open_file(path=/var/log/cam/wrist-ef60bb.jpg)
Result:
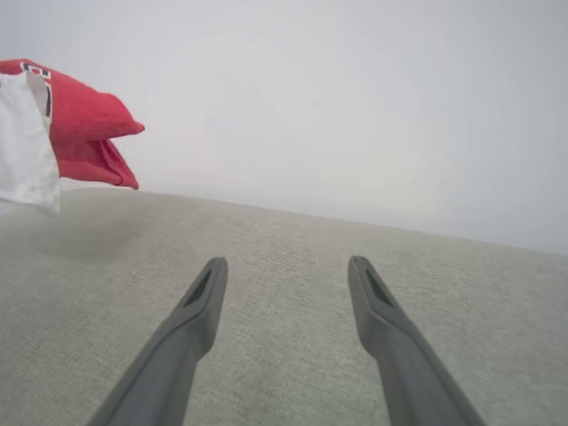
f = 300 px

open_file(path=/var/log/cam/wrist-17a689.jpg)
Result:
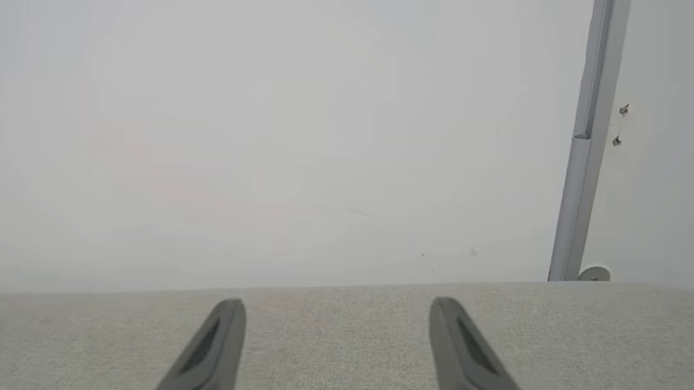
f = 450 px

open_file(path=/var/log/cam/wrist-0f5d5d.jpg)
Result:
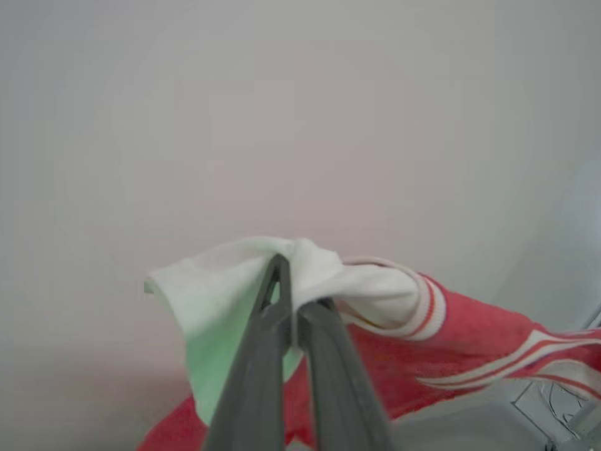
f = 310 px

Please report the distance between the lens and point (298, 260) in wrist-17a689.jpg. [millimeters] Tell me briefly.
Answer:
615 millimetres or so.
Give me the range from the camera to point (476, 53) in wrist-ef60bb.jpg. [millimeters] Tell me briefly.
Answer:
Estimated at 359 millimetres.
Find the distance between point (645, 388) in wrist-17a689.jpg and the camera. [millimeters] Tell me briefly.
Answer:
300 millimetres, roughly.
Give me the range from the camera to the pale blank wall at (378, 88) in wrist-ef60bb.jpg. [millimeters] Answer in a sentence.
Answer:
It's roughly 416 millimetres from the lens.
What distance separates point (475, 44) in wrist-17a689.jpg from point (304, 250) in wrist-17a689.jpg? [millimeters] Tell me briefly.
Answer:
roughly 324 millimetres
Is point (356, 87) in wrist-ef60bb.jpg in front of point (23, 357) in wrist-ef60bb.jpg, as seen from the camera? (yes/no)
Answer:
no
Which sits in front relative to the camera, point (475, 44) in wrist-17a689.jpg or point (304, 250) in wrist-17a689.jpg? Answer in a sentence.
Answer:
Point (475, 44) in wrist-17a689.jpg is nearer the lens.
